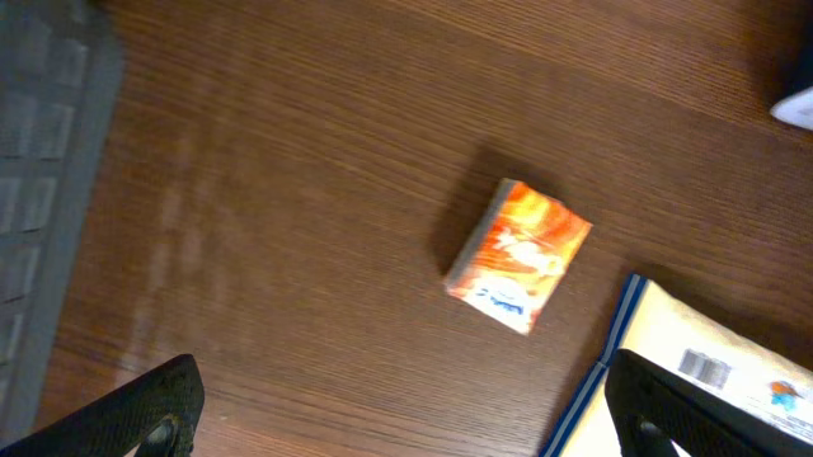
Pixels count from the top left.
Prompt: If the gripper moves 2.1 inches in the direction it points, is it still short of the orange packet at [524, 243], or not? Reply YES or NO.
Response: YES

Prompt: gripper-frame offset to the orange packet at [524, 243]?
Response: right by 2.5 inches, down by 1.3 inches, forward by 5.1 inches

